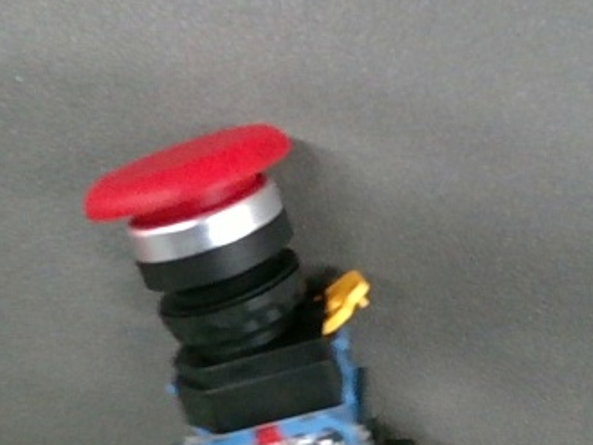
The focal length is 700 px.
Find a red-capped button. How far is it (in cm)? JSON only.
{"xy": [199, 175], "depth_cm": 11.4}
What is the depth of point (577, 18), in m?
0.132
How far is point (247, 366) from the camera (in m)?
0.123
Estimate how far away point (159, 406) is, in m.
0.155
